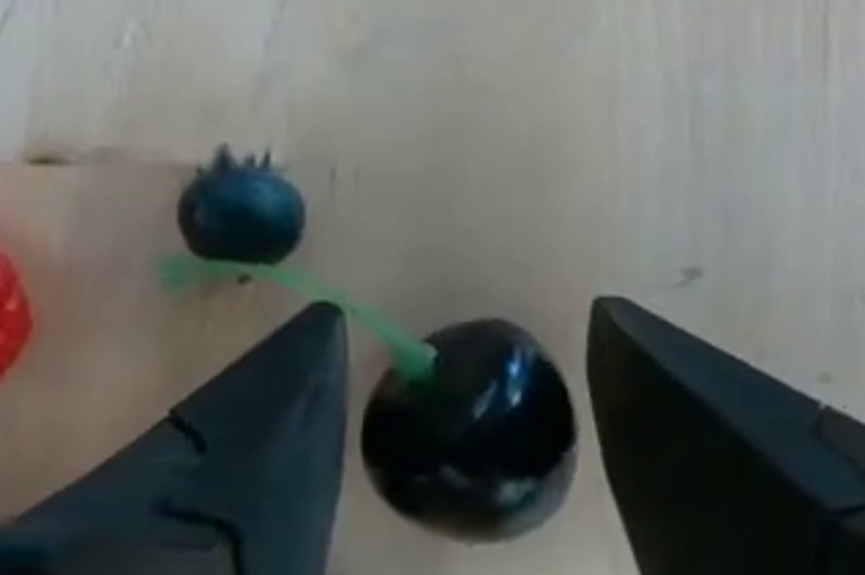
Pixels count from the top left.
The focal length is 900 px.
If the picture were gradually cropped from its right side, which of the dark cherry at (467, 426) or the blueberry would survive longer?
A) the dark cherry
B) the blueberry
B) the blueberry
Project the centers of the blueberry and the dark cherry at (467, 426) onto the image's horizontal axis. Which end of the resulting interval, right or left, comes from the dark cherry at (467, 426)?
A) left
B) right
B) right
